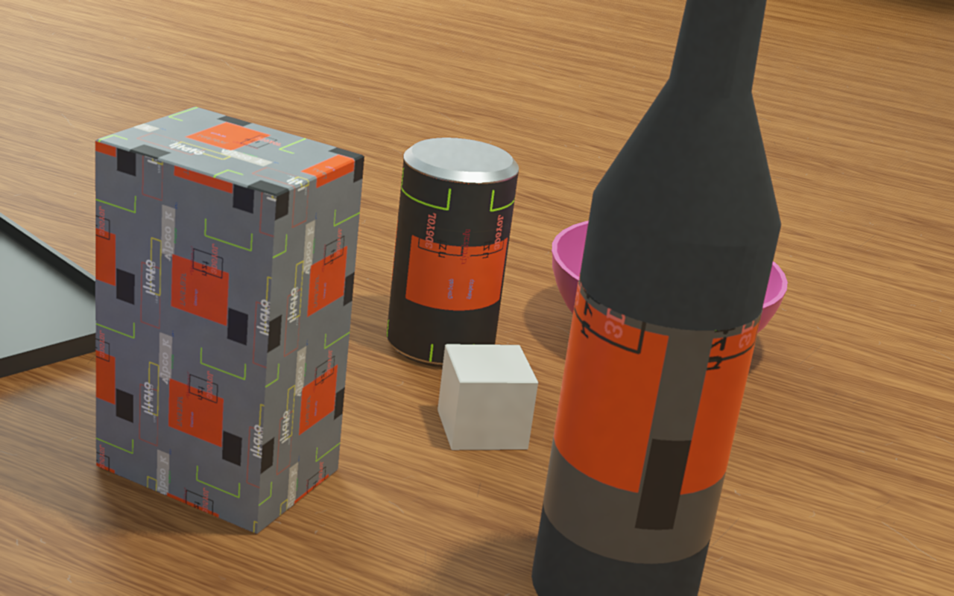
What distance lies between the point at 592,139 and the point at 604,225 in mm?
713

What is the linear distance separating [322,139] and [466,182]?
425mm

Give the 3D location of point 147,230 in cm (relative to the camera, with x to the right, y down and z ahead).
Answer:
(-14.4, -3.0, 59.2)

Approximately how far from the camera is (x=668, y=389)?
0.533 m

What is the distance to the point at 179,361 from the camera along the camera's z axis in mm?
609

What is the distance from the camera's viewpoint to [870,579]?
2.122 ft

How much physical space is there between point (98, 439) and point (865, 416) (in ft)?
1.436

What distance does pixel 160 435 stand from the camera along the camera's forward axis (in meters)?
0.630

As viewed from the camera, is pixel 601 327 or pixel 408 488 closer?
pixel 601 327

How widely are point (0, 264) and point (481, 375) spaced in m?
0.338

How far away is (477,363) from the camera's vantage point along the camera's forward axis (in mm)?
713

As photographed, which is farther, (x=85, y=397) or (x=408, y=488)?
(x=85, y=397)

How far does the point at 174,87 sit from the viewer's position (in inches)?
48.23

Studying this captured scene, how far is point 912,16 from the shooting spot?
192.9 centimetres

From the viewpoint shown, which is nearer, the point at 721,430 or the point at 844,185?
the point at 721,430

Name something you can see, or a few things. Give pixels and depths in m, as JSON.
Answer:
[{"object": "box", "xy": [223, 311], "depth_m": 0.587}, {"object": "can", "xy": [450, 246], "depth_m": 0.757}]

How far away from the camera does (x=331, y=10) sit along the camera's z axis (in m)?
1.559

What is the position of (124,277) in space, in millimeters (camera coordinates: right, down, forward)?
(-159, -9, 607)
